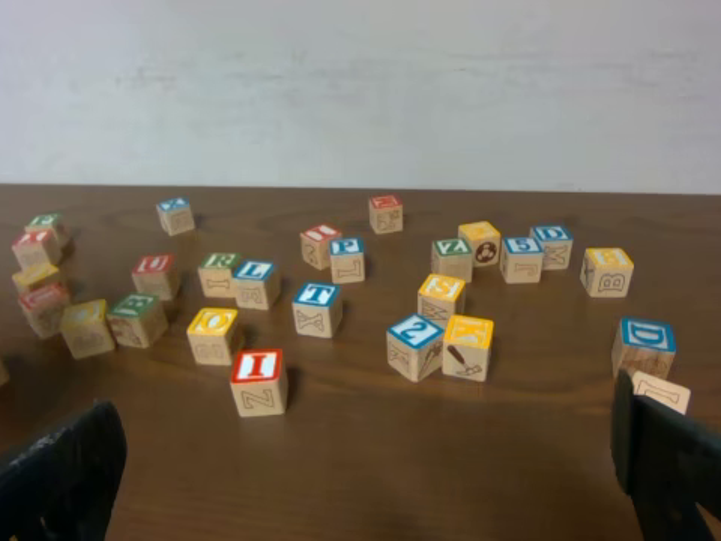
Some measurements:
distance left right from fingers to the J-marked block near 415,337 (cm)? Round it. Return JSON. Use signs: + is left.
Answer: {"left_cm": -3}
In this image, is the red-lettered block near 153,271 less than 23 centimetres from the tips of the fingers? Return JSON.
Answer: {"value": false}
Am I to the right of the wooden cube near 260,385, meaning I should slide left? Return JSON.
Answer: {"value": true}
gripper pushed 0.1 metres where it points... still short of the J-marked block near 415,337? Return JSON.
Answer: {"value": true}
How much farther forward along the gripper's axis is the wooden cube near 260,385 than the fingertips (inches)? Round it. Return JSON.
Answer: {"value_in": 7}
